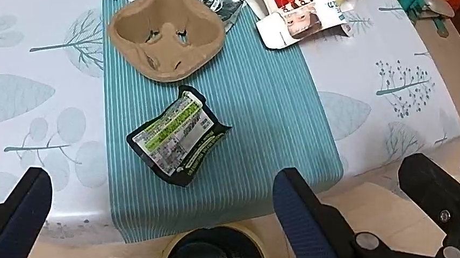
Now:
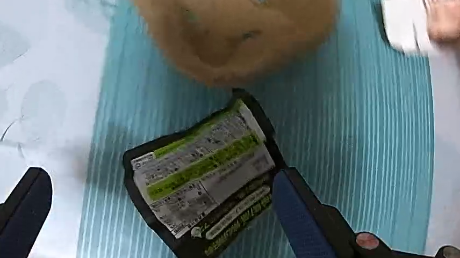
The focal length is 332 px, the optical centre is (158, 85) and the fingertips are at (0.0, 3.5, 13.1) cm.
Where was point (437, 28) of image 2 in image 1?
[295, 30]
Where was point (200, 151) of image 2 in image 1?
[170, 117]
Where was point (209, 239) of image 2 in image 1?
[188, 168]
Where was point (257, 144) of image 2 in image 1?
[199, 108]
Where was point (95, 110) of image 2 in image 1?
[104, 117]
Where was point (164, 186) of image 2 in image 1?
[155, 141]
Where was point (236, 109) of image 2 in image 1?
[184, 94]
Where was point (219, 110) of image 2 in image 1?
[175, 99]
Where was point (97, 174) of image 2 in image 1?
[113, 151]
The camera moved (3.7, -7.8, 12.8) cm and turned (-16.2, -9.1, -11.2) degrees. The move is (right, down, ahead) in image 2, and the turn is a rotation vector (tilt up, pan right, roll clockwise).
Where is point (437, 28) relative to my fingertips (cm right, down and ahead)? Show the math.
In image 1: (295, 30)
Lens distortion: too large to triangulate
Depth by eye ≈ 15.1 cm
Right of the camera ≈ 17.6 cm
Down from the camera ≈ -3.6 cm
Offset = (right, down, depth) − fingertips = (17.6, -3.6, 15.1) − (0.0, 3.5, 13.1) = (17.6, -7.1, 2.0) cm
Between the fingers? no
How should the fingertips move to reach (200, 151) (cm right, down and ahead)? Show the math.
In image 1: (170, 117)
Lens distortion: small
Without the rotation = (170, 117) rotated by (16.2, 9.1, 11.2) degrees = (227, 30)
Disparity in y = 30 − 151 = -121 px
Pixels from centre = 30 − 85 = -55 px
Depth = (focal length × move down − pixels from centre × move ahead) / disparity = (332 × (-7.8) − (-55) × 12.8) / (-121) = (-2589.6 − (-704)) / (-121) = -1885.6 / (-121) = 15.6 cm
Right of the camera = (x − centre x) × depth / focal length = (200 − 158) × 15.6 / 332 = 2.0 cm
Down from the camera = (y − centre y) × depth / focal length = (151 − 85) × 15.6 / 332 = 3.1 cm
Offset = (right, down, depth) − fingertips = (2.0, 3.1, 15.6) − (0.0, 3.5, 13.1) = (2.0, -0.4, 2.5) cm
Between the fingers? no
